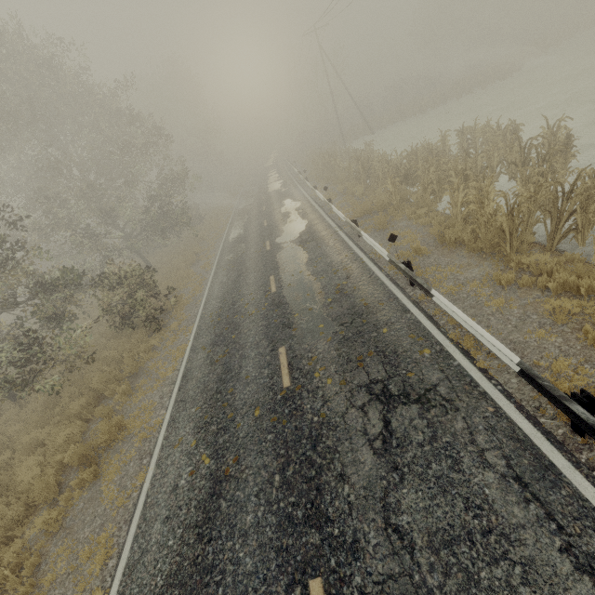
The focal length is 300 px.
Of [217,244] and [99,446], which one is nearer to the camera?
[99,446]

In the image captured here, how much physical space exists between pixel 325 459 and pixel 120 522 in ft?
15.5

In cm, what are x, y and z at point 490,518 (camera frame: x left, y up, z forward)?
(-246, -281, 379)

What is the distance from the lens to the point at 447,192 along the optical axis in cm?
1002

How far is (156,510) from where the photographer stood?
593cm

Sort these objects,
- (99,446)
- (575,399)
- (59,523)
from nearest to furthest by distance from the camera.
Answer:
(575,399)
(59,523)
(99,446)

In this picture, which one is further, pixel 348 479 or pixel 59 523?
pixel 59 523

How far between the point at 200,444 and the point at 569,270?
8.97 m

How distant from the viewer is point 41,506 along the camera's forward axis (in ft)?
23.8

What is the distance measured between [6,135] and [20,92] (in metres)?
2.65

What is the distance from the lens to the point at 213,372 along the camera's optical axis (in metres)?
8.93

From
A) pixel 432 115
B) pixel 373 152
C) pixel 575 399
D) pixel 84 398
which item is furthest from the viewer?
pixel 432 115

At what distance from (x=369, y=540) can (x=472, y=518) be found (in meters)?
1.38

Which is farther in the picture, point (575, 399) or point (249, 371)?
point (249, 371)

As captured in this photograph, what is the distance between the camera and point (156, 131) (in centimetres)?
2166

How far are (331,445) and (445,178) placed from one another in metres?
13.0

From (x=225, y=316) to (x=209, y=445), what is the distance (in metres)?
5.69

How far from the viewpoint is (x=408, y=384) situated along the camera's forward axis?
5.85 metres

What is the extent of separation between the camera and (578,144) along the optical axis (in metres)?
12.7

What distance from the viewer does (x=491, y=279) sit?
24.9 feet

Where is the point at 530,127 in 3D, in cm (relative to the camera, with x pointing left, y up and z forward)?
(-1327, 967, 1695)
